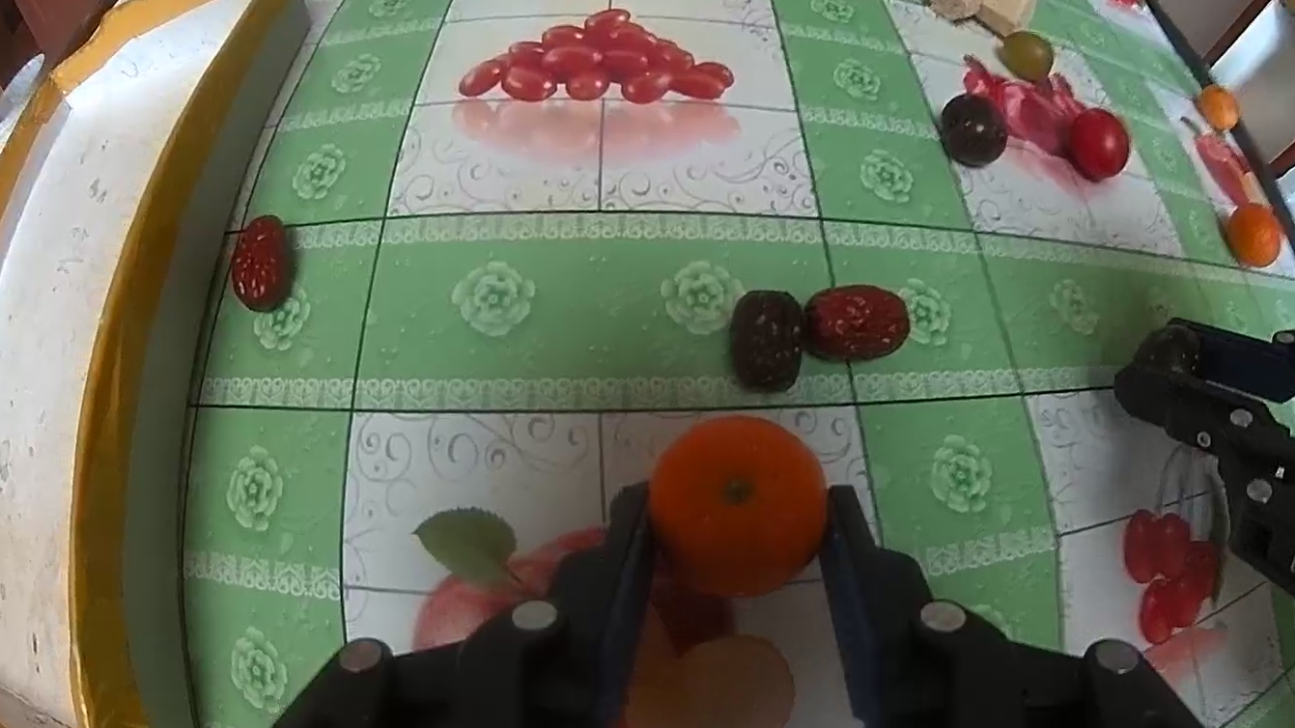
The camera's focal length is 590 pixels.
Can you estimate how wide the dark fruit near x=768, y=319 actually is, in cm? 1.8 centimeters
Find the distance between the red fruit near x=1094, y=140 and the camera. Report lengths in cm. 20.7 centimeters
Estimate the distance that separates the dark fruit near x=768, y=319 and the red fruit near x=1094, y=140. Report lengths in cm. 17.6 centimeters
